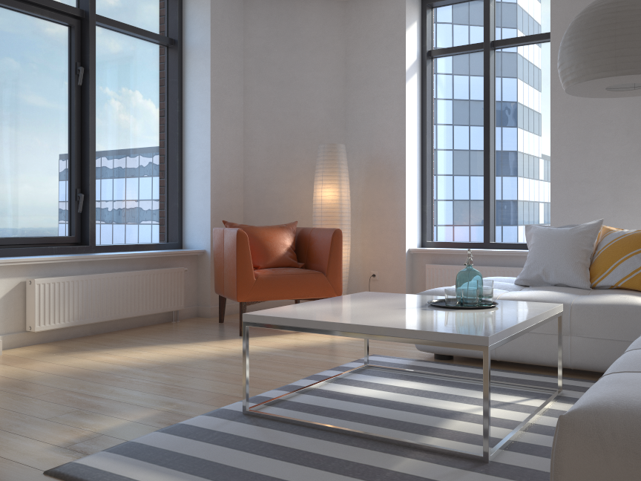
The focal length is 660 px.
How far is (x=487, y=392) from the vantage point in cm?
226

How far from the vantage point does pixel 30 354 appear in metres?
4.24

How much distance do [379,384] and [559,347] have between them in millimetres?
903

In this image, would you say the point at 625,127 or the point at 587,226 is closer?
the point at 587,226

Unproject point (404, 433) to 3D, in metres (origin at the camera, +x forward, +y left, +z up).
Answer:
(2.60, -0.33, -0.75)

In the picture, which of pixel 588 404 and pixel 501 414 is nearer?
pixel 588 404

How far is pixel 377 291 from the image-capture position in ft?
20.4

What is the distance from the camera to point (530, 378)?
137 inches

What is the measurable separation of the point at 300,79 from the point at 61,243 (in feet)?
8.78

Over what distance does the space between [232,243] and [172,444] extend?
8.31 ft

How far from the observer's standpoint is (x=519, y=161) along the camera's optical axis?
19.4 feet

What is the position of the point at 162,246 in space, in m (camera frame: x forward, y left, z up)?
(5.81, 1.39, -0.05)

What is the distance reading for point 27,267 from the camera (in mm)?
4527

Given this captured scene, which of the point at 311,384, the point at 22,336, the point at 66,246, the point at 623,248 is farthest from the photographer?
the point at 66,246

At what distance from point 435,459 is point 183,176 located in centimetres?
425

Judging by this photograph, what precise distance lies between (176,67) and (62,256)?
85.1 inches

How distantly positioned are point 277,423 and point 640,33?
7.26 feet

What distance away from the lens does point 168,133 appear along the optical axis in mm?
6010

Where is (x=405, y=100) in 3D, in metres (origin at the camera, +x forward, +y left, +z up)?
(6.02, -0.78, 1.29)

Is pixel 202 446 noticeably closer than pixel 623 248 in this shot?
Yes

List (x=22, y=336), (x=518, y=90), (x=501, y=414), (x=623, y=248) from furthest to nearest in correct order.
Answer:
(x=518, y=90) > (x=22, y=336) > (x=623, y=248) > (x=501, y=414)

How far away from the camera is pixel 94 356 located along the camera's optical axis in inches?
164

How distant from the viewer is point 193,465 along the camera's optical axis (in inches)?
88.8
